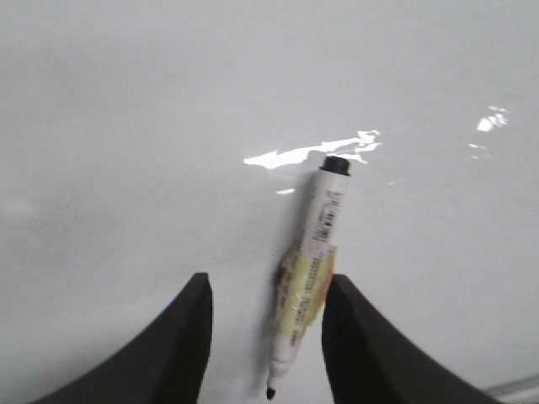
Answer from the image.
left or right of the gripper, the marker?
right
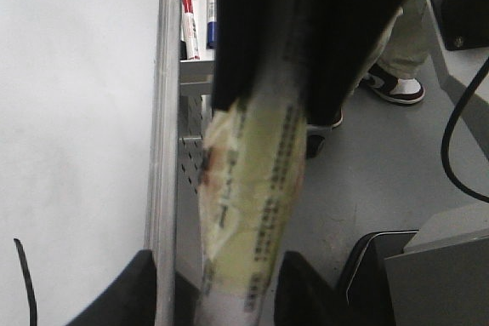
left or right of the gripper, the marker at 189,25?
left
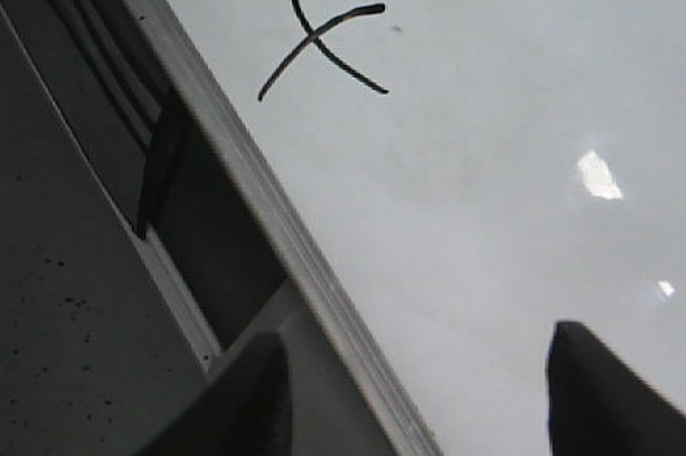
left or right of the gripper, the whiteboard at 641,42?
right
